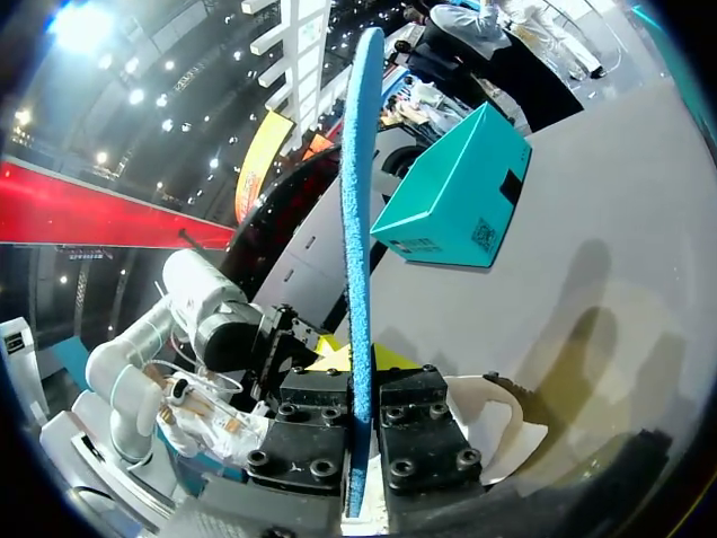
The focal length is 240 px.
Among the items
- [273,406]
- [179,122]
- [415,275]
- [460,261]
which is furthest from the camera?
[179,122]

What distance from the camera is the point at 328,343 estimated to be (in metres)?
0.23

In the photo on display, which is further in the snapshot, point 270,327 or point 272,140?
point 272,140

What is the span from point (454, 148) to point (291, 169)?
231.7 cm

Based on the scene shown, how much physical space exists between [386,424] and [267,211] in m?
2.72

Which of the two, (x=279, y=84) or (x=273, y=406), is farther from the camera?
(x=279, y=84)

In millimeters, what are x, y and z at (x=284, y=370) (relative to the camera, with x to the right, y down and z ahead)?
(-90, 125, 265)

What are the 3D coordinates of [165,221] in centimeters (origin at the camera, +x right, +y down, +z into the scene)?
(-510.8, -118.1, 469.0)

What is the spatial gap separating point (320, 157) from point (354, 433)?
9.126 feet

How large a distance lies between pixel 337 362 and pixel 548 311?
0.25 metres

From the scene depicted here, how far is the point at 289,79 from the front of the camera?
17.923 ft

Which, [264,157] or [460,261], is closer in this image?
[460,261]

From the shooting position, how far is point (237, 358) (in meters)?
0.24

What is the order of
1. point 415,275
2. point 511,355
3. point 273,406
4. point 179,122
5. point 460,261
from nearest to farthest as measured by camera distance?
1. point 511,355
2. point 273,406
3. point 460,261
4. point 415,275
5. point 179,122

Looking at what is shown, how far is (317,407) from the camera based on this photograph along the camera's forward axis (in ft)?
0.24

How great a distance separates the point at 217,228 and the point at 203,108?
347.5 centimetres

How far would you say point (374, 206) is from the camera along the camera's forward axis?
8.646 ft

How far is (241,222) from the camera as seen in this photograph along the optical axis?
2460 millimetres

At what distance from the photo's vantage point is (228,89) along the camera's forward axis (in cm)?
410.2

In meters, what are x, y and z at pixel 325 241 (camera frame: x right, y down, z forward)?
(-0.358, -0.290, 2.546)

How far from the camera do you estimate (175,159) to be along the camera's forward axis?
13.563 ft

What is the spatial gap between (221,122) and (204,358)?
6.97 m

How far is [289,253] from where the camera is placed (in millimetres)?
2487
